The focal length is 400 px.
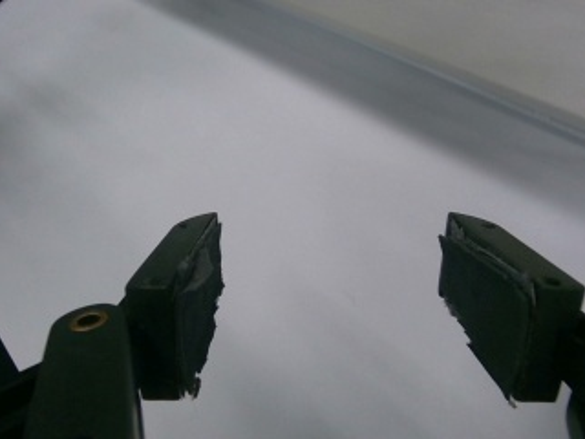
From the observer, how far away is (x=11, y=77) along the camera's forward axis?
15.11 inches

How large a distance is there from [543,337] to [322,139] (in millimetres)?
204

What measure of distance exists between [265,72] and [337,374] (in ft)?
0.703

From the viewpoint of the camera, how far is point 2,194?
32.2 cm

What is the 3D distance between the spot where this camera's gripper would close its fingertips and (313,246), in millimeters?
118

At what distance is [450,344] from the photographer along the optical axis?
18.9cm

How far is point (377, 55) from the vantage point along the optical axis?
271 mm

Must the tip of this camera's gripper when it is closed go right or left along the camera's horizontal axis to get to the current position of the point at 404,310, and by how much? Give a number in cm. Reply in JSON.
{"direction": "right", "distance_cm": 4.7}

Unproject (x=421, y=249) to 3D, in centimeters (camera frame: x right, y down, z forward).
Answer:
(6.9, 1.6, 21.1)

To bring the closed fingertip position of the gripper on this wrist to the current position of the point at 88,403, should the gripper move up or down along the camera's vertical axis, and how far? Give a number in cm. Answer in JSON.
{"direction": "down", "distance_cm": 1.7}

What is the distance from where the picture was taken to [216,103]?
0.297 meters

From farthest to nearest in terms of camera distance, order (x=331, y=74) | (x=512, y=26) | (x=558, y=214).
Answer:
1. (x=331, y=74)
2. (x=512, y=26)
3. (x=558, y=214)

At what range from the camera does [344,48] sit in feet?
0.923

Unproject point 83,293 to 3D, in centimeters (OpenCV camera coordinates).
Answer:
(-13.8, 4.9, 26.3)

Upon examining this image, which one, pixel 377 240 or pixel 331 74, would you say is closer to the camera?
pixel 377 240

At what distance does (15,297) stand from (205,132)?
0.577ft

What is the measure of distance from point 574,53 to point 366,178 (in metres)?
0.131

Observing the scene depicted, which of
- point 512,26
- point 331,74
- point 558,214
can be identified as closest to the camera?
point 558,214

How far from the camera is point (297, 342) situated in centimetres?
21.1

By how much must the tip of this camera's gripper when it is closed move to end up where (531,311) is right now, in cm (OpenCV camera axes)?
(3.1, 0.9, -4.5)

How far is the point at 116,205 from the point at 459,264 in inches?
10.11

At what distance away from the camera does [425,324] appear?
7.73 inches

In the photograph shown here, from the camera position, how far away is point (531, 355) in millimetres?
68

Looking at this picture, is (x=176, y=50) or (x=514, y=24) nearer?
(x=514, y=24)

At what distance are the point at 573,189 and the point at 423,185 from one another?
0.074 m

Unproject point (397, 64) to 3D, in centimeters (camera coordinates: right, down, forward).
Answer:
(7.0, -10.3, 26.3)
